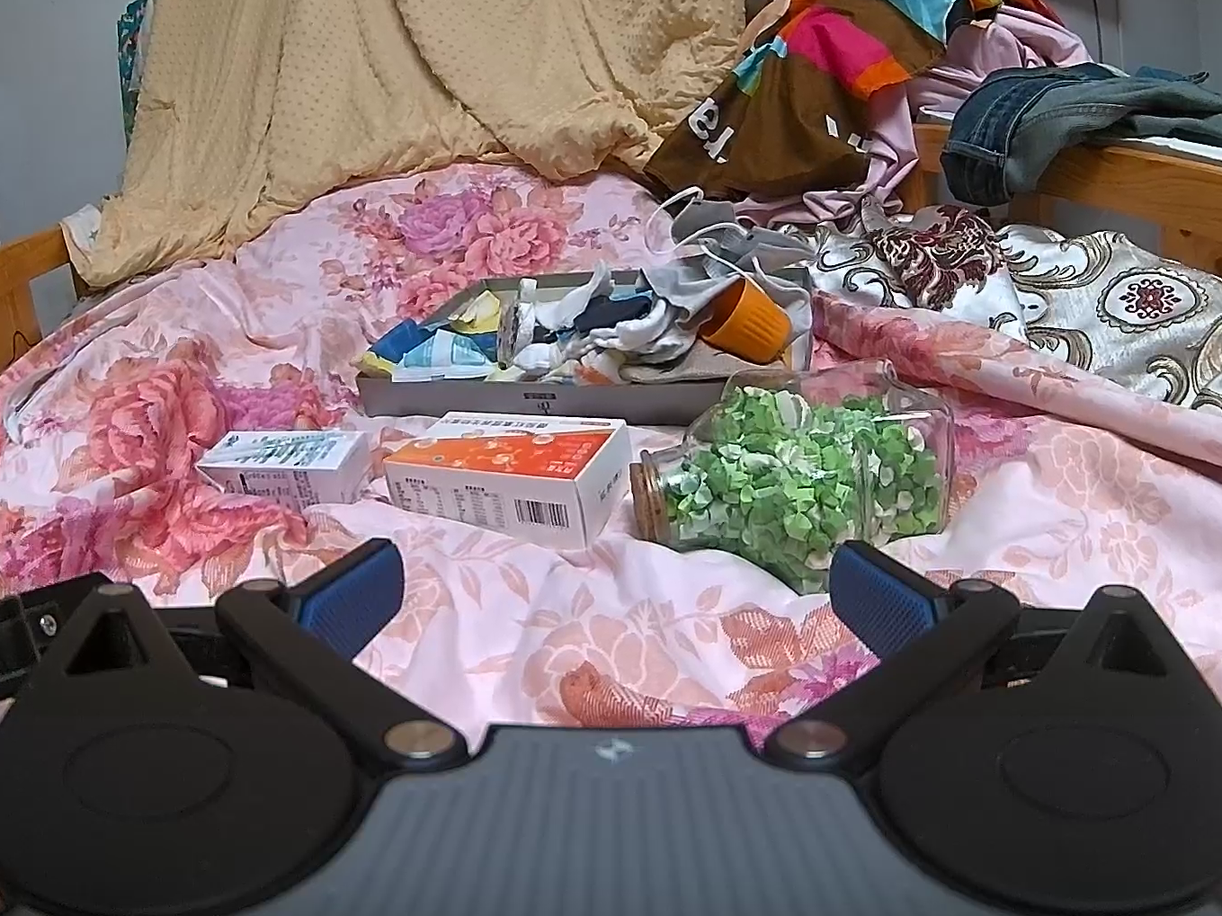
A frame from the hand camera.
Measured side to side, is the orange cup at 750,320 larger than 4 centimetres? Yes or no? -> yes
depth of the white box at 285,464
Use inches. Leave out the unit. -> 14.3
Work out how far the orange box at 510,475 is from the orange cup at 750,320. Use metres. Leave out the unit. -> 0.171
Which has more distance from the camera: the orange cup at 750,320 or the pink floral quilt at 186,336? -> pink floral quilt
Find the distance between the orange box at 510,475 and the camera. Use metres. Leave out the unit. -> 0.332
